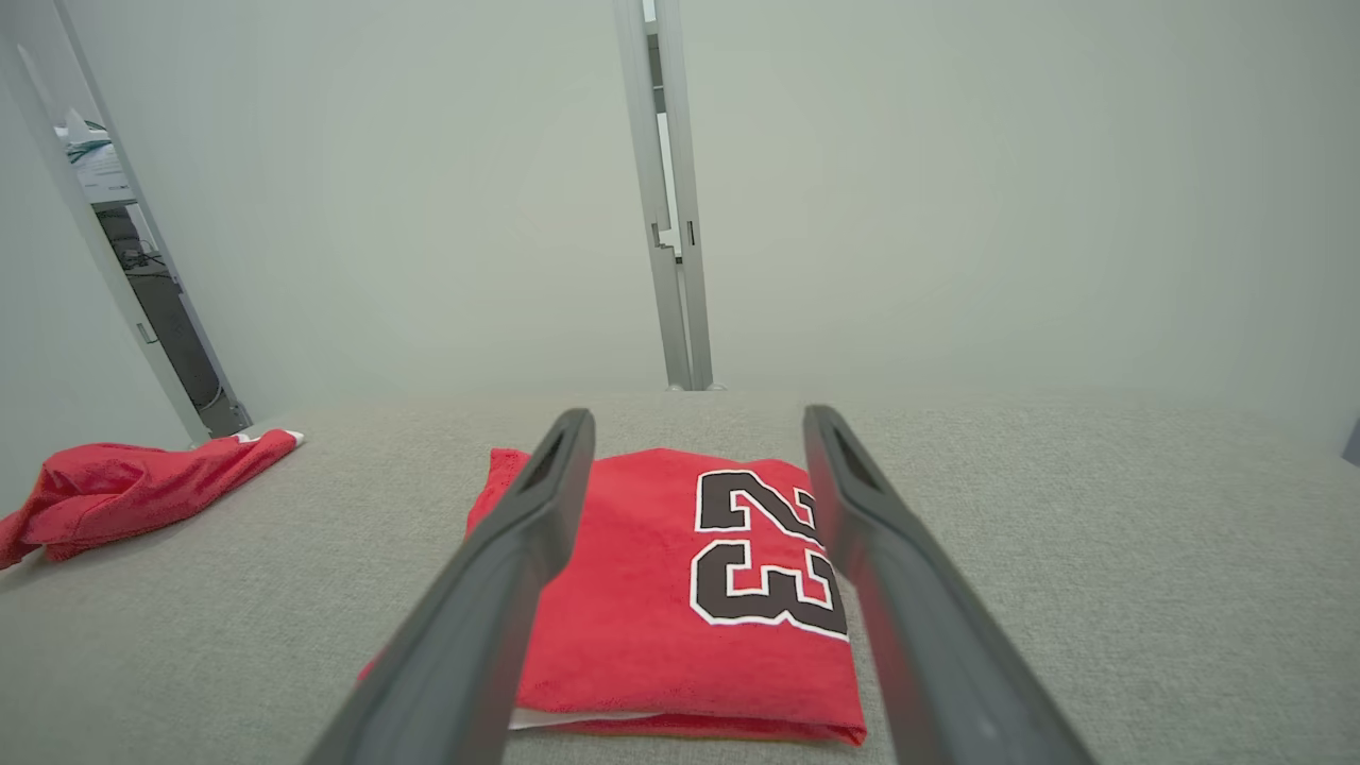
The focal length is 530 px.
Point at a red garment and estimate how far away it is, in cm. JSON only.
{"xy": [115, 490], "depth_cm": 39.2}
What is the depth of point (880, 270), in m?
0.743
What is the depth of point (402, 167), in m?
0.832
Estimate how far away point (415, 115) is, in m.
0.791
